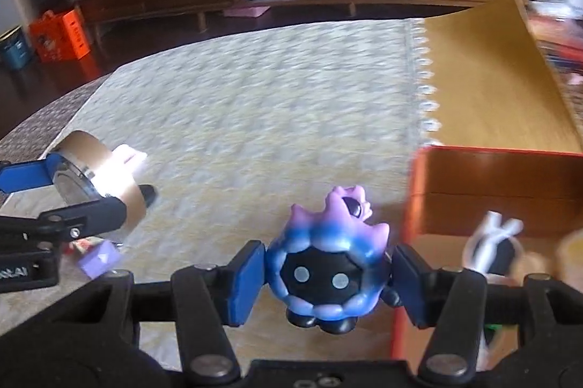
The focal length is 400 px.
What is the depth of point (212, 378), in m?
0.053
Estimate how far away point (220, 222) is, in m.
0.348
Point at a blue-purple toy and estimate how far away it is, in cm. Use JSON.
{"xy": [328, 264], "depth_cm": 12.9}
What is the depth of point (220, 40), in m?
0.654
